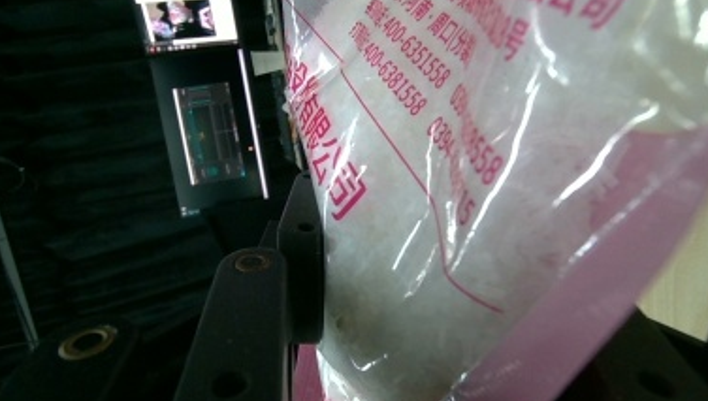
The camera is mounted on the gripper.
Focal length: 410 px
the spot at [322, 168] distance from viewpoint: 0.097 metres.
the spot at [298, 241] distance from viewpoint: 0.090 metres.
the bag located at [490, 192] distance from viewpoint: 0.065 metres.
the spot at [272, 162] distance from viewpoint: 1.792 metres.
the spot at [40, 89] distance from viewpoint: 2.193 metres.
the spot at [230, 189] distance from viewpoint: 1.838 metres.
